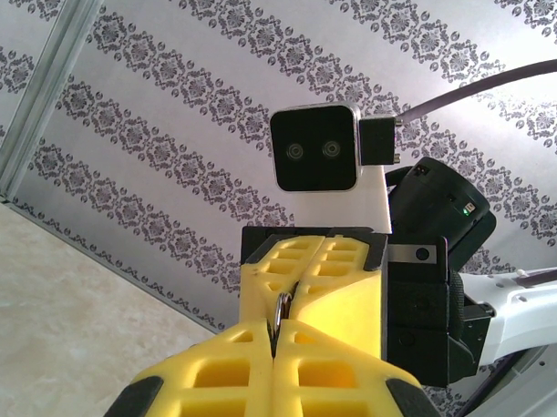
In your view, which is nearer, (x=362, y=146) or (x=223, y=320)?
(x=362, y=146)

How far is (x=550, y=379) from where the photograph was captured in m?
0.365

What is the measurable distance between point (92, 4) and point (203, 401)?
0.732 meters

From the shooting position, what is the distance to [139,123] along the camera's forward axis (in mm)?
648

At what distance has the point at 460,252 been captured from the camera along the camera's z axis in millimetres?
254

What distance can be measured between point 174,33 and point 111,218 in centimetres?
36.2

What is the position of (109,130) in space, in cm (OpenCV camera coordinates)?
(-31.2, -14.4, 65.4)

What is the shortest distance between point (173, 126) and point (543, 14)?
2.095 feet

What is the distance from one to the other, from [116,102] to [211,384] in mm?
676

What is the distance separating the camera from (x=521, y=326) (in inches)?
11.20

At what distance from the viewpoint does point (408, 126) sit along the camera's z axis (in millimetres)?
625

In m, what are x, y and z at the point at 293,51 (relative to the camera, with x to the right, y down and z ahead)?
(0.026, -0.267, 0.609)

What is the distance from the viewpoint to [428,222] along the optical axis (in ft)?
0.764

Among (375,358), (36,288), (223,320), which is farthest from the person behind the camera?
(223,320)

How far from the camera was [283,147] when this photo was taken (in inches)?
7.02

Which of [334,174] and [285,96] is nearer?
[334,174]

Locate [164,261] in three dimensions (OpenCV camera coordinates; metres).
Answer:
(-0.223, 0.104, 0.698)

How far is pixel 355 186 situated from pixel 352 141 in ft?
0.072

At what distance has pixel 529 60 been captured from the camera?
59.2 cm

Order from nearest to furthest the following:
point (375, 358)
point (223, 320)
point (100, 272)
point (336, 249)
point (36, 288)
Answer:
point (375, 358) < point (336, 249) < point (36, 288) < point (100, 272) < point (223, 320)

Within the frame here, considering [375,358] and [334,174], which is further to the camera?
[334,174]

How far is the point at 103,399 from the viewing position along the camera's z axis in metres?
0.396

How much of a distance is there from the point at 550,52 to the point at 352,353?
72.7 centimetres
